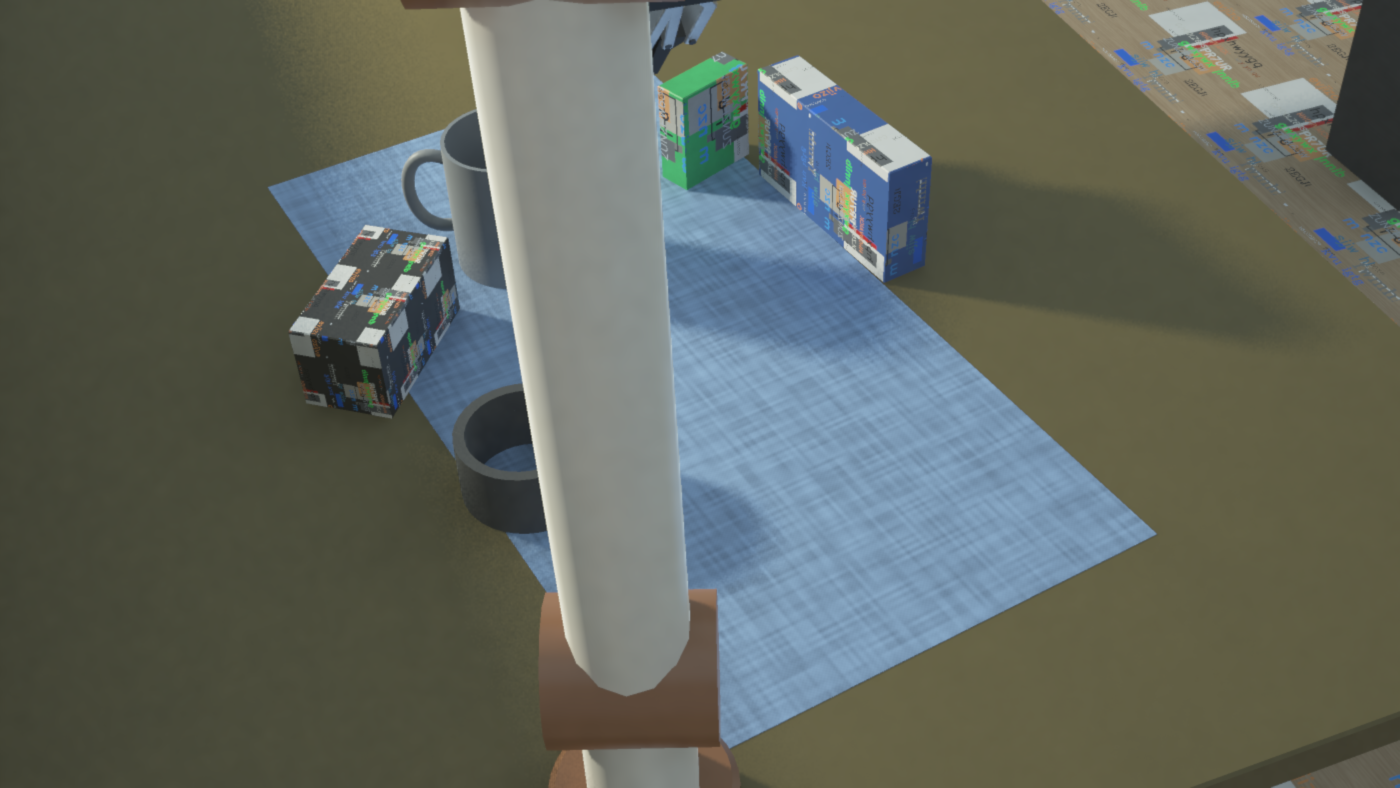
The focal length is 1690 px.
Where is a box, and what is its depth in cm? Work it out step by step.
Position in the image: (375, 321)
Endpoints: (321, 405), (426, 234)
Size in pixels = √((426 − 321)² + (405 − 234)²) = 201 px
True size ≈ 14.3 cm
Distance from the camera = focal length × true size / size in pixels = 1690 × 14.3 / 201 = 120.2 cm
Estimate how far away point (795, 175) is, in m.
1.314
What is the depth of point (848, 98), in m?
1.266
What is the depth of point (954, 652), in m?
0.996
